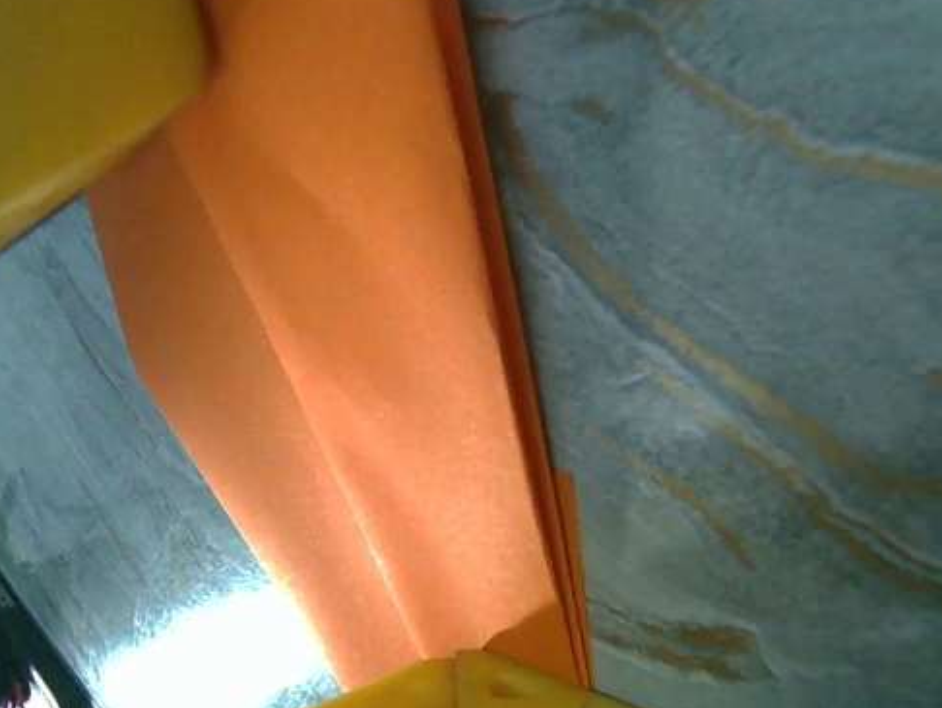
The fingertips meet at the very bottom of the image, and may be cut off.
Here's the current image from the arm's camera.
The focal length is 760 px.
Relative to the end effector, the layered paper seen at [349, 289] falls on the left.
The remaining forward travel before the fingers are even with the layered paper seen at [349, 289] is 1.1 cm.
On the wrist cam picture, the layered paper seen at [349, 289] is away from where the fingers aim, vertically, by 4.8 cm up.
